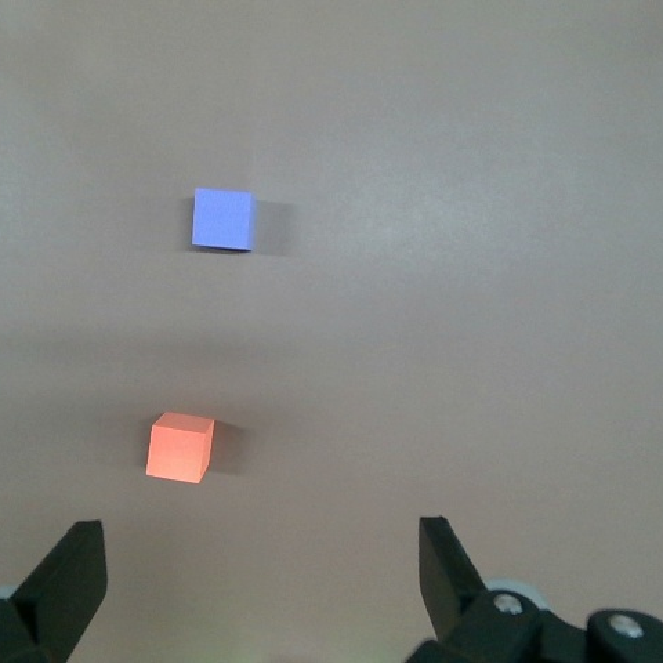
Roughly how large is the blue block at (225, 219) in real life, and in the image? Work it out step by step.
Real span: about 6.2 cm
Endpoints: (193, 217), (251, 221)
Apparent span = sqrt((251 - 193)^2 + (221 - 217)^2) = 58 px
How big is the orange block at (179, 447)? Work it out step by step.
Real span: about 7.8 cm
Endpoints: (175, 480), (185, 414)
Apparent span = sqrt((185 - 175)^2 + (480 - 414)^2) = 67 px
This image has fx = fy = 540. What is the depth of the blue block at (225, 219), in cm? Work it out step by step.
Distance from the camera = focal length * real span / apparent span = 540 * 6.2 / 58 = 57.7 cm
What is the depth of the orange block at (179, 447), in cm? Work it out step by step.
Distance from the camera = focal length * real span / apparent span = 540 * 7.8 / 67 = 62.9 cm
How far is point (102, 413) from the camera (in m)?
0.667
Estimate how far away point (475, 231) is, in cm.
62.5
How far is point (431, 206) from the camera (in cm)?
62.2
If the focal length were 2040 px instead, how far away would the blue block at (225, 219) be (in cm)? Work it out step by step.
Distance from the camera = focal length * real span / apparent span = 2040 * 6.2 / 58 = 218.1 cm
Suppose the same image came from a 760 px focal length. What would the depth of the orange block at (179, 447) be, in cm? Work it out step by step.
Distance from the camera = focal length * real span / apparent span = 760 * 7.8 / 67 = 88.5 cm
